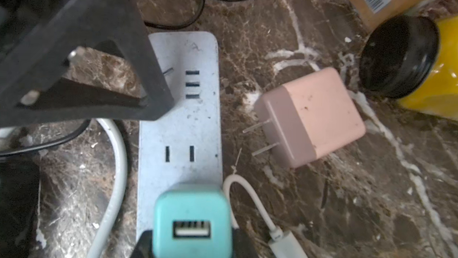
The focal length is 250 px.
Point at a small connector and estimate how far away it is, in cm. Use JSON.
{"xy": [292, 257], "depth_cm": 13.7}
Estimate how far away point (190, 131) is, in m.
0.13
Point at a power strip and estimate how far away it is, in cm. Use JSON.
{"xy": [179, 141], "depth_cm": 12.9}
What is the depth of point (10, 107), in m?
0.07
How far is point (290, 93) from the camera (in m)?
0.14
